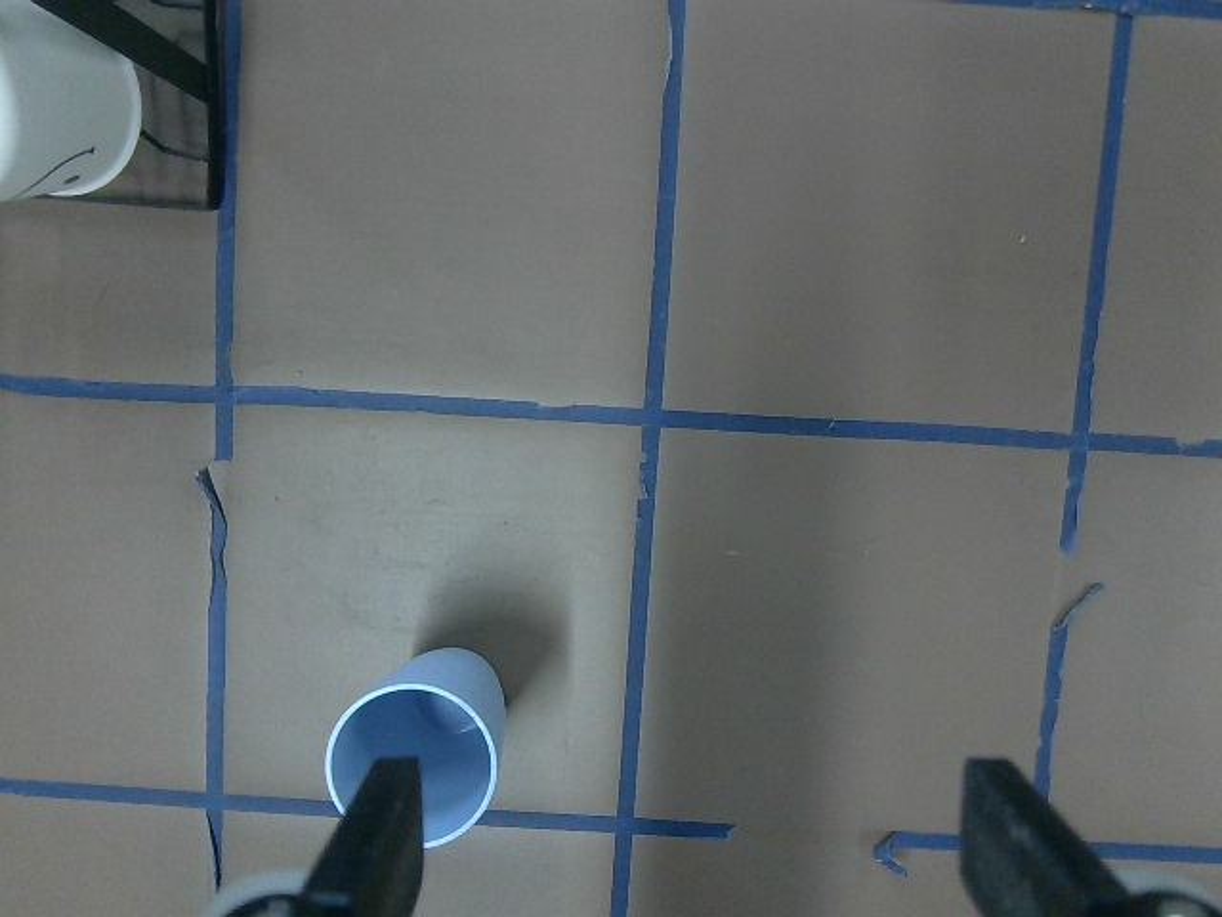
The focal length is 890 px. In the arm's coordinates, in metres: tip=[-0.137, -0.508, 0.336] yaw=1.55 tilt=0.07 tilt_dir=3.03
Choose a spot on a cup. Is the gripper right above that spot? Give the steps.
Cup: pixel (434, 711)
Going straight down, the gripper lands at: (639, 537)
Error right in the picture ≈ -0.120 m
Error up in the picture ≈ -0.099 m
Picture right, in the arm's axes = (cos(yaw), sin(yaw)) = (cos(1.55), sin(1.55)) = (0.021, 1.000)
Picture up, in the arm's axes = (-sin(yaw), cos(yaw)) = (-1.000, 0.021)
Move = error right * picture right + error up * picture up = -0.120 * (0.021, 1.000) + (-0.099) * (-1.000, 0.021) = (0.096, -0.122) m
Goal = tip + move = (-0.137, -0.508) + (0.096, -0.122) = (-0.041, -0.630) m
Length of the move = sqrt(0.096^2 + (-0.122)^2) = 0.155 m
Lined up (within 0.02 m)? 0.155 >= 0.02, so no
